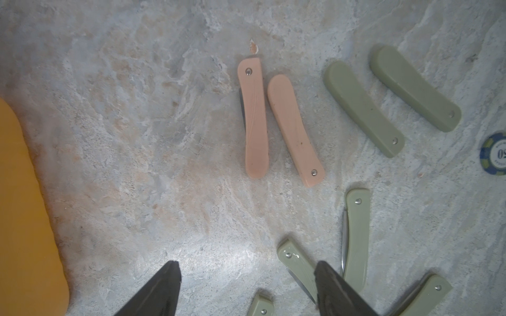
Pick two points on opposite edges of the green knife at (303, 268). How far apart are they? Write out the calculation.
Real size ≈ 2.4 cm
Endpoints: (293, 277), (311, 262)
Size in pixels = √((311 − 293)² + (277 − 262)²) = 23 px
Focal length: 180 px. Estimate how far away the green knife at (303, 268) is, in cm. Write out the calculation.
Distance from the camera = focal length × real size ÷ size in pixels = 180 × 2.4 ÷ 23 = 18.8 cm
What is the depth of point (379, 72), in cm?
16.4
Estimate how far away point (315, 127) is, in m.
0.17
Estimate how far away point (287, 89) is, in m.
0.16
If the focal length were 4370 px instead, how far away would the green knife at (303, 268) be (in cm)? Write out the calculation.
Distance from the camera = focal length × real size ÷ size in pixels = 4370 × 2.4 ÷ 23 = 456.0 cm
